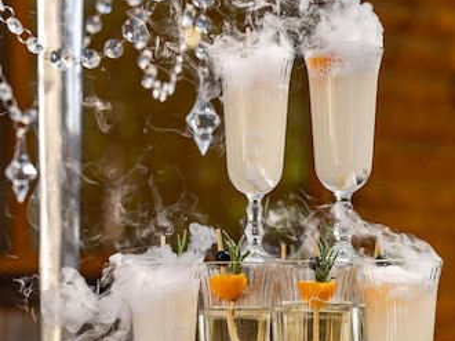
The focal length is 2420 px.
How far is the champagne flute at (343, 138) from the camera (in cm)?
208.0
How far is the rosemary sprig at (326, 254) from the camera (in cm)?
201.9
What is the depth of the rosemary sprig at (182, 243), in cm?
207.0
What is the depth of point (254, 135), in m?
2.09
